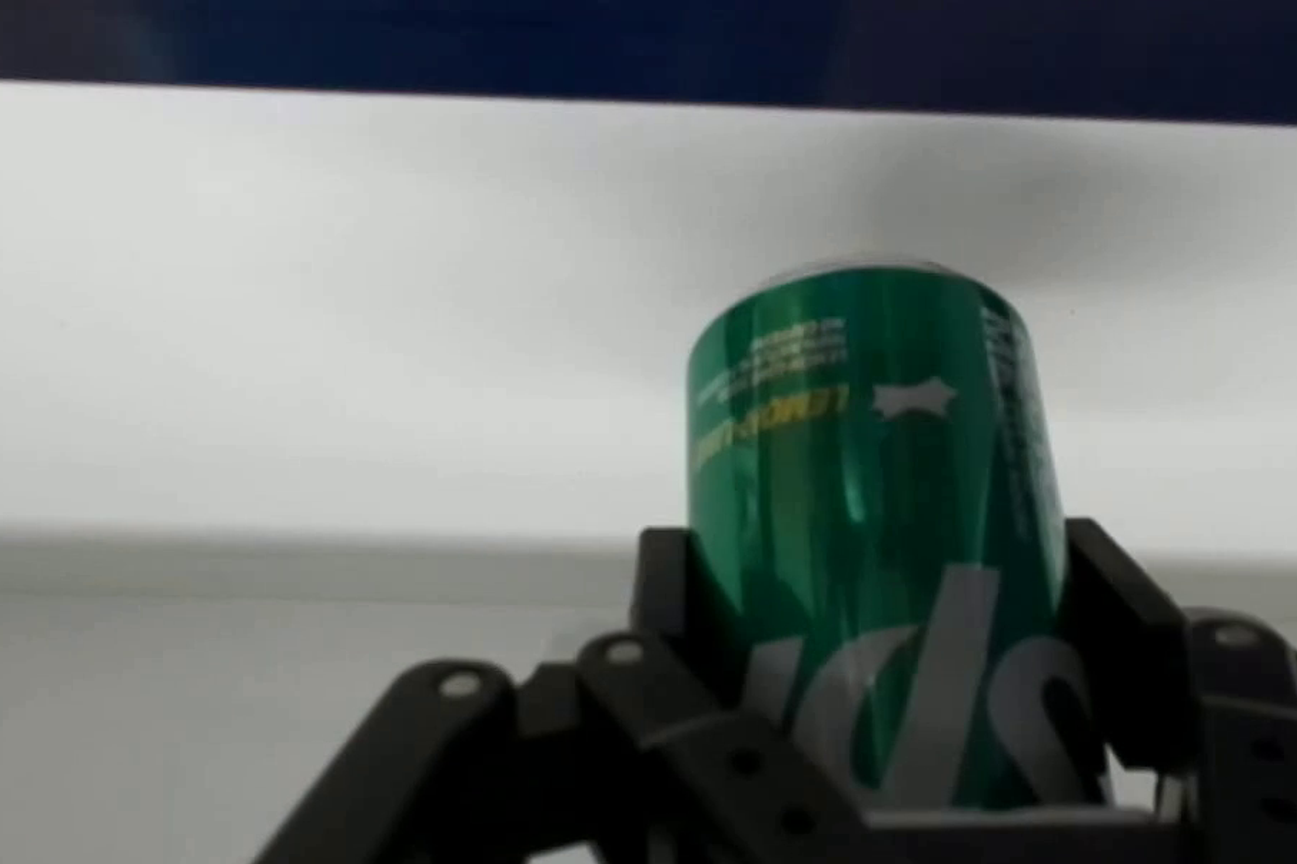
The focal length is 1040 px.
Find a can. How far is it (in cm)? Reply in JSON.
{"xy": [874, 465], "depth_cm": 13.9}
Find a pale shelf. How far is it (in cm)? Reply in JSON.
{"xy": [252, 322], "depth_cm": 29.3}
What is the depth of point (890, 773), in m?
0.122
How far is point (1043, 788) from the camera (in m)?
0.123
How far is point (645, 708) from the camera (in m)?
0.109
